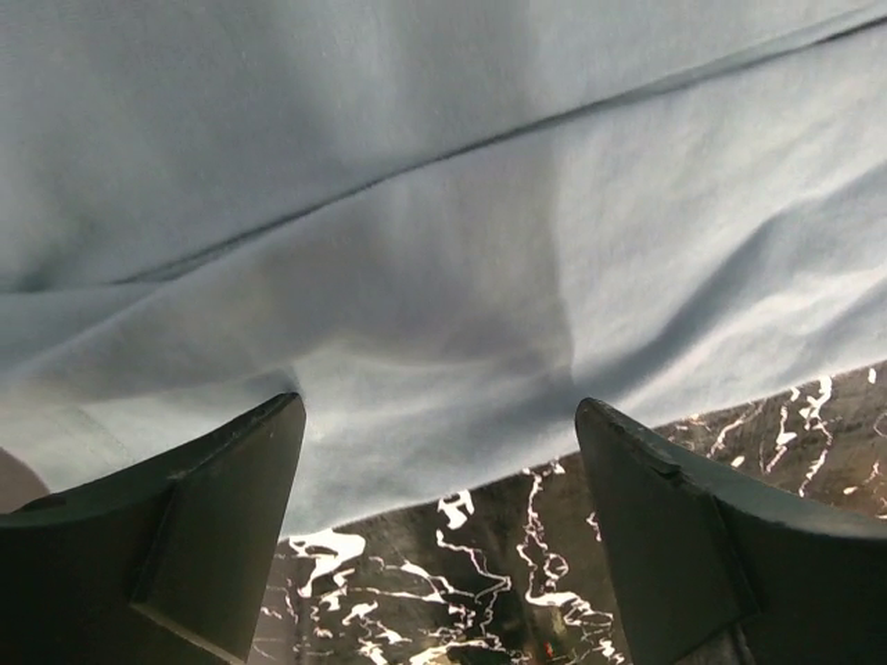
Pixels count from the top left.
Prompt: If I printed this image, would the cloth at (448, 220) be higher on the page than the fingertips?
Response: Yes

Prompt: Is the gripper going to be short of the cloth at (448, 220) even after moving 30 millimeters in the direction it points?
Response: No

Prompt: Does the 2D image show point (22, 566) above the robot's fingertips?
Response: No

